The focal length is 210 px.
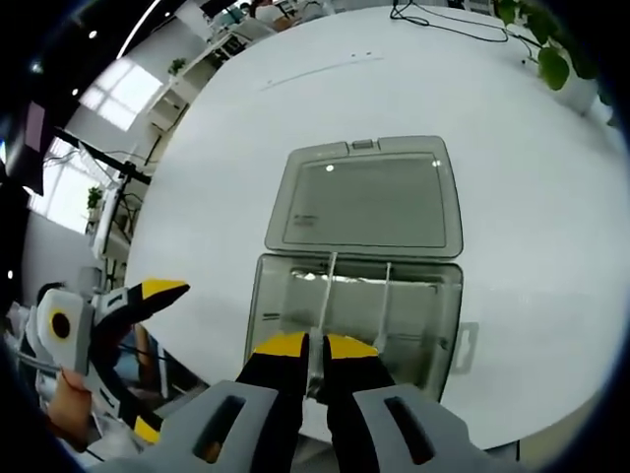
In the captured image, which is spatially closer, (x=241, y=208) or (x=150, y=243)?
(x=241, y=208)

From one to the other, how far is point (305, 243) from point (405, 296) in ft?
0.322

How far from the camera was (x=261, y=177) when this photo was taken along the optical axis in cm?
27.5

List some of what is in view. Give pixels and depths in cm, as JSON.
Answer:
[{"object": "box", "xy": [433, 316], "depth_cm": 14.6}]

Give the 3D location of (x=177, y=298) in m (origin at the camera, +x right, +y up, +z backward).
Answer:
(-0.125, -0.052, -0.155)

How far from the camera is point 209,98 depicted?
54.5 cm

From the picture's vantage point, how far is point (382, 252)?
15.0 cm

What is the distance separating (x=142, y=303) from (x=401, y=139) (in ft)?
0.933

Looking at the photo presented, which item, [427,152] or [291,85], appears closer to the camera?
[427,152]

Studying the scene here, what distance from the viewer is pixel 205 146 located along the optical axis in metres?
0.397

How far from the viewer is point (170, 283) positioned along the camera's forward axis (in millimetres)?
150

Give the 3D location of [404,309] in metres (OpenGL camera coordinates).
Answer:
(0.075, -0.059, -0.159)

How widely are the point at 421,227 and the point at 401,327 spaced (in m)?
0.085

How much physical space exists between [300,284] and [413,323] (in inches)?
4.50

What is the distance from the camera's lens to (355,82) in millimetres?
263

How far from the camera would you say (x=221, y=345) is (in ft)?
0.745

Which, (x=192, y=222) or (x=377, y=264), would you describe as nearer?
(x=377, y=264)

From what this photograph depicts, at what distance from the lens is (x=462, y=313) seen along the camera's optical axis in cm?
13.8
